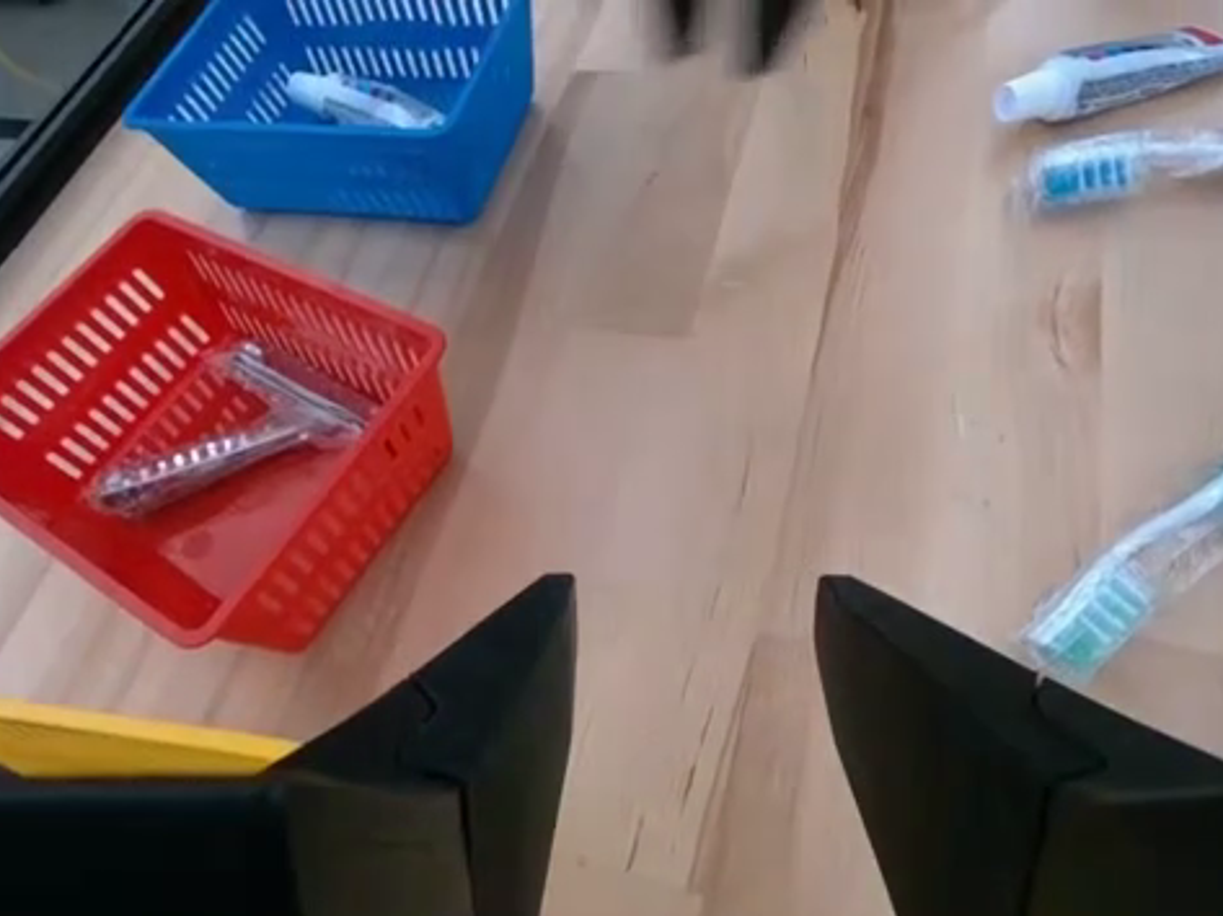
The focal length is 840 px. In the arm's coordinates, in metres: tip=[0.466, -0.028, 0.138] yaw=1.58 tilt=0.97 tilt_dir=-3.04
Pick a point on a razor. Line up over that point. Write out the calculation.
Razor: at (215, 443)
Going straight down, the gripper lands at: (738, 844)
Error right in the picture ≈ -0.179 m
Error up in the picture ≈ 0.138 m
Picture right, in the arm's axes = (cos(yaw), sin(yaw)) = (cos(1.58), sin(1.58)) = (-0.009, 1.000)
Picture up, in the arm's axes = (-sin(yaw), cos(yaw)) = (-1.000, -0.009)
Move = error right × picture right + error up × picture up = -0.179 × (-0.009, 1.000) + 0.138 × (-1.000, -0.009) = (-0.136, -0.180) m
Goal = tip + move = (0.466, -0.028) + (-0.136, -0.180) = (0.330, -0.208) m
Length of the move = √((-0.136)² + (-0.180)²) = 0.226 m
Lined up already (within 0.02 m)? 0.226 ≥ 0.02, so no
